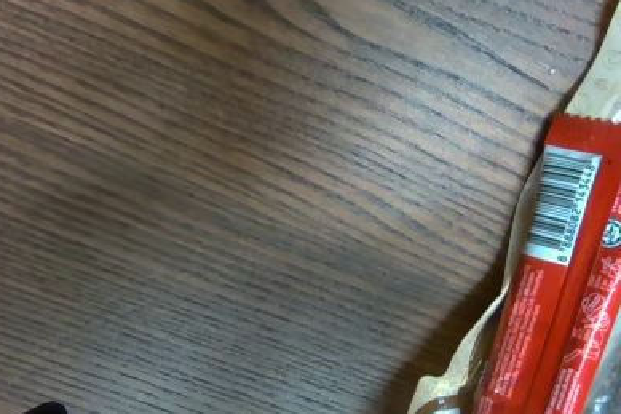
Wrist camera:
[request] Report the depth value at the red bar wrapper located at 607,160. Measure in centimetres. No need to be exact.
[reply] ~14 centimetres
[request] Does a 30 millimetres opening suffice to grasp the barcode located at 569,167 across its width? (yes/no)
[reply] Yes
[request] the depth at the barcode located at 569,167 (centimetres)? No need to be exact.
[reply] ~15 centimetres
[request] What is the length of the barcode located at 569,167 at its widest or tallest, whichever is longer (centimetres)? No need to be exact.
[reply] ~3 centimetres
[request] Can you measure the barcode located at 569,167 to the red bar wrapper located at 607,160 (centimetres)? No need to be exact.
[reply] ~1 centimetre
